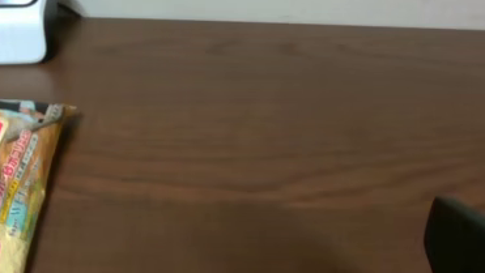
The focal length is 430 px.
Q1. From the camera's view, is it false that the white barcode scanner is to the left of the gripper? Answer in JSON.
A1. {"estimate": "no"}

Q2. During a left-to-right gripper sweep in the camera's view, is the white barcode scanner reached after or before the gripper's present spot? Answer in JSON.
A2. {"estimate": "before"}

